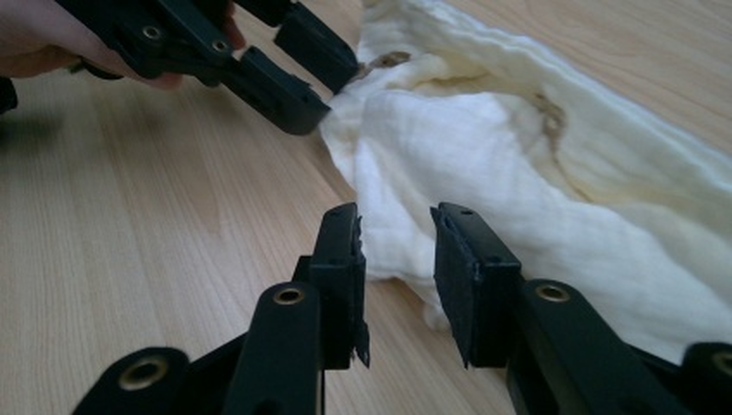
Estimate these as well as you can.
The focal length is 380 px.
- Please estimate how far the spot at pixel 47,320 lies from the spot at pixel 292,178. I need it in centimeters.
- They're about 13 centimeters apart.
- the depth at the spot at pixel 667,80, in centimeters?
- That's 19 centimeters.
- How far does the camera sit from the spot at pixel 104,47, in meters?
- Depth: 0.16 meters.
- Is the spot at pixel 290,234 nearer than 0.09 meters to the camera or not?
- no
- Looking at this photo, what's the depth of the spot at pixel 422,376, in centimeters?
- Depth: 14 centimeters.
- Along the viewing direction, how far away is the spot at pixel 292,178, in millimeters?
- Maybe 194 millimeters.
